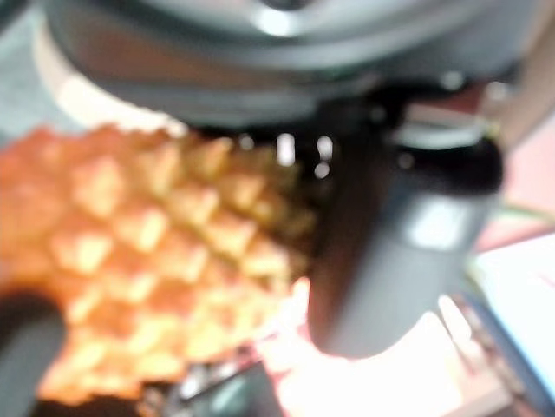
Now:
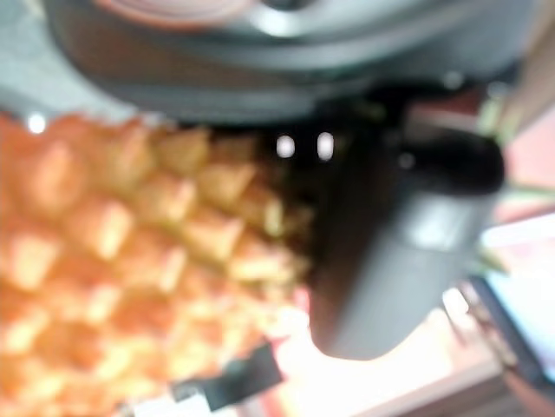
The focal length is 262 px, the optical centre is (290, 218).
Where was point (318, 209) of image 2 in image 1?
on the gripper
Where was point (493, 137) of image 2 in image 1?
on the gripper
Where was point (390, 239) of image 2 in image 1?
on the gripper
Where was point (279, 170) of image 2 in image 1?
moved
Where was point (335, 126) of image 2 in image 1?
on the gripper
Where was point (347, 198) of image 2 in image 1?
on the gripper
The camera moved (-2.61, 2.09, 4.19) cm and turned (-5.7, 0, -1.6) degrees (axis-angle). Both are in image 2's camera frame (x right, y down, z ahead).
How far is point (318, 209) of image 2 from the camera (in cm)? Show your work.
In image 1: it moves with the camera, so can't triangulate
Depth by eye ≈ 7.5 cm
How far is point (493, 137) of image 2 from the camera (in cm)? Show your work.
In image 1: it moves with the camera, so can't triangulate
Depth by eye ≈ 5.3 cm
